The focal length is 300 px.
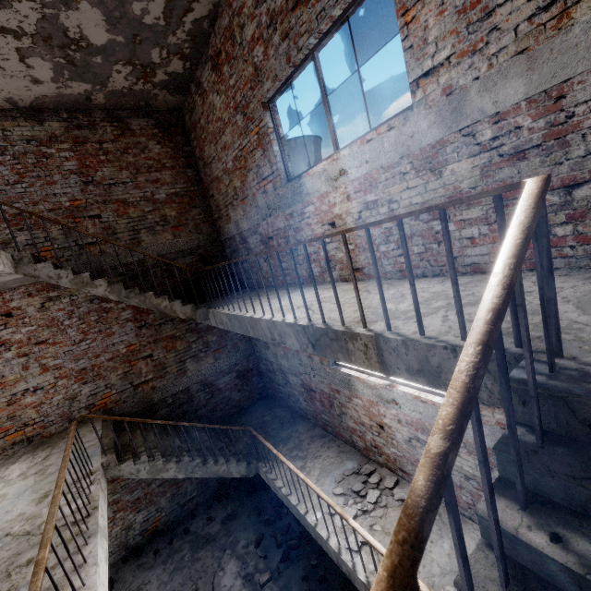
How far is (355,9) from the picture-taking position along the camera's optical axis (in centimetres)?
336

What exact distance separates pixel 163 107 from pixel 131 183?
2140mm

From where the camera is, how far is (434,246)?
3.28m

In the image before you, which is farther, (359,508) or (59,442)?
(59,442)

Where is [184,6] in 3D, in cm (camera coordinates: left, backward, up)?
(180, -478, 468)

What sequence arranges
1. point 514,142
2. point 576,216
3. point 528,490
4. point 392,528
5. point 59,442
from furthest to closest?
point 59,442
point 392,528
point 514,142
point 576,216
point 528,490

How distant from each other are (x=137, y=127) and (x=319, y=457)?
8687mm

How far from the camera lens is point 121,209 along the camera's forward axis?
7.06 metres

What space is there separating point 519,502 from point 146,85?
8591 millimetres

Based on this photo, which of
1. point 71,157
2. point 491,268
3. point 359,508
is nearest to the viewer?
point 491,268

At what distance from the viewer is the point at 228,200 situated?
23.5 feet

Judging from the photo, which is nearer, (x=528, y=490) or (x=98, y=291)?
(x=528, y=490)

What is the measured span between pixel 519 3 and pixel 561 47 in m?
0.48

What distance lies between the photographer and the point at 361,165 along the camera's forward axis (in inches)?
147

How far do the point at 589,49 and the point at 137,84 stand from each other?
748 centimetres

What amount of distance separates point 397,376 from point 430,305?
0.75 metres

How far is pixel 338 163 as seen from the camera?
4023mm

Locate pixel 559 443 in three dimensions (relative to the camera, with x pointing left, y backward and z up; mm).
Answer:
(-1027, -1151, -577)

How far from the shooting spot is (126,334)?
280 inches

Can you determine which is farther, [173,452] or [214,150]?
[214,150]

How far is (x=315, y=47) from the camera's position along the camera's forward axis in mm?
3877

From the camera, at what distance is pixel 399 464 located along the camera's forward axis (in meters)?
4.99

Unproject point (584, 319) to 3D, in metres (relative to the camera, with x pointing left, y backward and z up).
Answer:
(-1.56, -1.60, -0.13)
